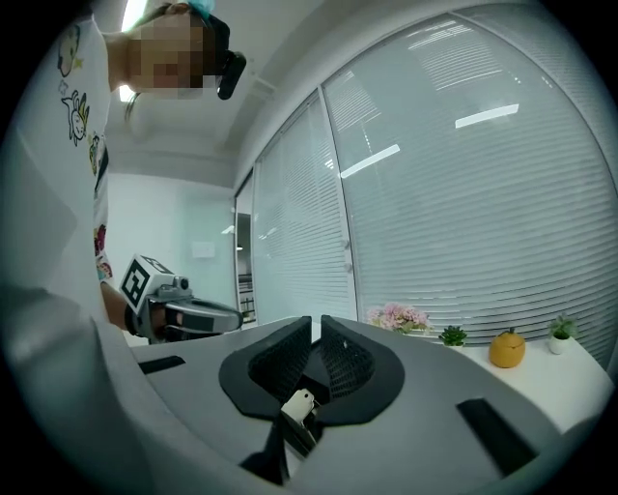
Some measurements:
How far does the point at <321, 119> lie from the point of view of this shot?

30.1 inches

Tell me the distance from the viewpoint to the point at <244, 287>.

85.9 inches

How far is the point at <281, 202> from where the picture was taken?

41.0 inches

